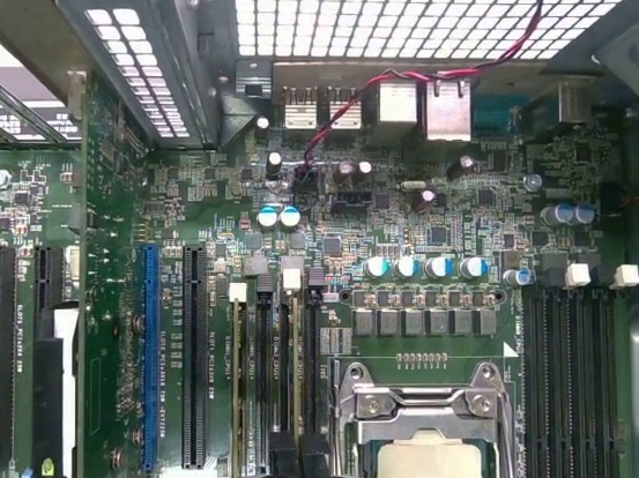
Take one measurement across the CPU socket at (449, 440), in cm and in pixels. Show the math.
Actual size ≈ 7.8 cm
Edge pixels: (333, 440), (514, 440)
Size in pixels = 514 - 333 = 181 px
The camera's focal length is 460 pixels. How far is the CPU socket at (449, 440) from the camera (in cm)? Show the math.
Depth = focal length * actual size / size in pixels = 460 * 7.8 / 181 = 19.8 cm
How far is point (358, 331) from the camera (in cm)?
18.7
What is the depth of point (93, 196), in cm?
12.8
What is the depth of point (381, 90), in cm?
17.0
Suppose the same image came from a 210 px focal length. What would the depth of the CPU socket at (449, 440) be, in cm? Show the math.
Depth = focal length * actual size / size in pixels = 210 * 7.8 / 181 = 9.0 cm
